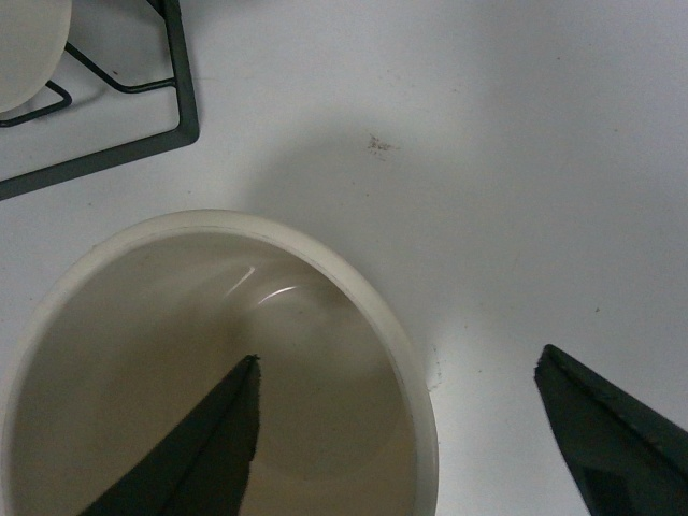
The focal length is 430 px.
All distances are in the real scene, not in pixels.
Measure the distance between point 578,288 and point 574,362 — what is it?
0.252 ft

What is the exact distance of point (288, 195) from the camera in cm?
18.1

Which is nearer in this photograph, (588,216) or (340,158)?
(588,216)

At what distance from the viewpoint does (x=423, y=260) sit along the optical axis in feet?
0.548

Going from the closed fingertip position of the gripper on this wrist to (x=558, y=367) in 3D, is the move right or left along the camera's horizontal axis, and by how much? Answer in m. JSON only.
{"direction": "right", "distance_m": 0.038}

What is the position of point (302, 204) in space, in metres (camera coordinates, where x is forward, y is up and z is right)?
(0.179, 0.024, -0.017)

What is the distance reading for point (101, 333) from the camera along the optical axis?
0.107m

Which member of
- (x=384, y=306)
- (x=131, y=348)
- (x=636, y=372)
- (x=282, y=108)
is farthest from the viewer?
(x=282, y=108)

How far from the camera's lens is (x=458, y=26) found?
17.6 cm

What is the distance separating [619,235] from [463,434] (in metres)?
0.093

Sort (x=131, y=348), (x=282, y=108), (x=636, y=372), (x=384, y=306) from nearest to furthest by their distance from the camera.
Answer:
(x=384, y=306), (x=131, y=348), (x=636, y=372), (x=282, y=108)

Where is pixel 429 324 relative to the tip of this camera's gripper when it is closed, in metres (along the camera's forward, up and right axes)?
(0.063, -0.001, 0.025)

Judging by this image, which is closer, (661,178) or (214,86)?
(661,178)

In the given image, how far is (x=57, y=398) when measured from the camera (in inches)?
3.91

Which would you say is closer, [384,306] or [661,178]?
[384,306]

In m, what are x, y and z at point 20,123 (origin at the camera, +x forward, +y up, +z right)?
(0.199, 0.066, -0.152)

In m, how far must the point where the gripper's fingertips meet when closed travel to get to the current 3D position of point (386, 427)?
0.073

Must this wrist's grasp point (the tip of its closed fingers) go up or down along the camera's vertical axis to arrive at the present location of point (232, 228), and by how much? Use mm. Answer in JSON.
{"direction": "up", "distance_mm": 30}

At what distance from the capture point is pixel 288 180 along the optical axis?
7.14 inches

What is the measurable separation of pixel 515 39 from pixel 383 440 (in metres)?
0.167

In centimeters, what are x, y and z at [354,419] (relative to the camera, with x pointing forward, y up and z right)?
(16.4, -6.0, 0.4)

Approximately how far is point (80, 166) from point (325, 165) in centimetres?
11.5

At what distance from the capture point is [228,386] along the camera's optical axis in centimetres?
8.6

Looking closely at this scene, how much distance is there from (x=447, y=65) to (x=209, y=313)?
0.450 ft

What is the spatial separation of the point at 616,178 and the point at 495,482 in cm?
12.0

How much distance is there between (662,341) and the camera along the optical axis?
0.149 m

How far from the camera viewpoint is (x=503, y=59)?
0.560ft
